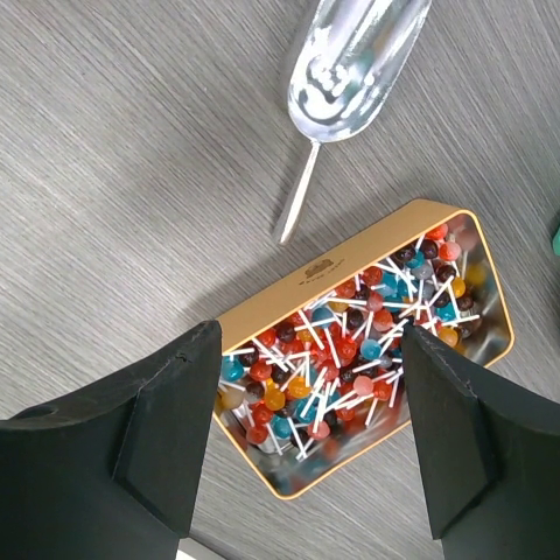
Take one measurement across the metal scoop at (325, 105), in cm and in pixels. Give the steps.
Actual span: about 5.1 cm
Endpoints: (288, 85), (365, 127)
Apparent span = sqrt((365 - 288)^2 + (127 - 85)^2) = 88 px
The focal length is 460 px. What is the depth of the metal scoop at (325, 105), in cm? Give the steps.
Depth = focal length * actual span / apparent span = 460 * 5.1 / 88 = 26.7 cm
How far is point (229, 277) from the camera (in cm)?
28.5
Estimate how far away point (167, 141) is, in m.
0.251
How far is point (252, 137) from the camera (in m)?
0.266
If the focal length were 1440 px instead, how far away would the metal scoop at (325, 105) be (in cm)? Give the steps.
Depth = focal length * actual span / apparent span = 1440 * 5.1 / 88 = 83.5 cm
